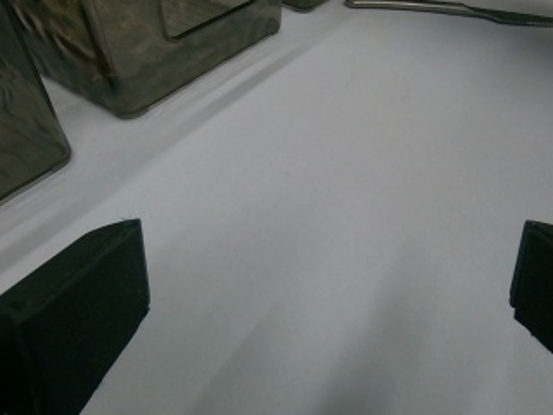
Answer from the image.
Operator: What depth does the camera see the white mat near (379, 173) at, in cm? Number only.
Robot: 19.2
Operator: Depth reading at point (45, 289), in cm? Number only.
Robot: 6.3
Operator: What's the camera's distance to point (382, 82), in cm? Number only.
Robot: 24.8
